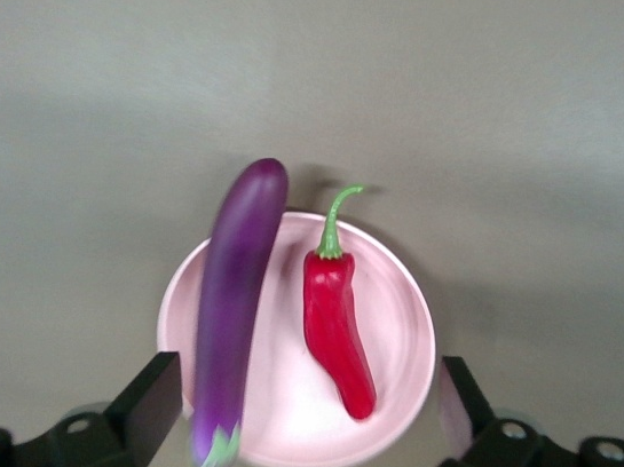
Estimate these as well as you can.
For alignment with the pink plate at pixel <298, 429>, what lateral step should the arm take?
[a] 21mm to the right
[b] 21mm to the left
[b] 21mm to the left
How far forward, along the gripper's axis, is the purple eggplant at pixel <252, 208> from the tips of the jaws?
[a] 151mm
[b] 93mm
[b] 93mm
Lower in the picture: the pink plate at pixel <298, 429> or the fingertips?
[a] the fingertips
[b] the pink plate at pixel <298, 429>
[b] the pink plate at pixel <298, 429>
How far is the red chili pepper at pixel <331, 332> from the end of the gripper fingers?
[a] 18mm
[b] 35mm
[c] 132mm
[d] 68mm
[c] 132mm
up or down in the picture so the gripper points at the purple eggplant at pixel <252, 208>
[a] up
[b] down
[a] up
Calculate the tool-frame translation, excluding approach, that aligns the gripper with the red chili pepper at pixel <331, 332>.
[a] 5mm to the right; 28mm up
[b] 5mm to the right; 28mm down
[b] 5mm to the right; 28mm down
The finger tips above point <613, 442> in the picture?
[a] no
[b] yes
[b] yes
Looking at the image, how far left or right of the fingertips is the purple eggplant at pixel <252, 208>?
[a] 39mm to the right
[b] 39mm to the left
[b] 39mm to the left
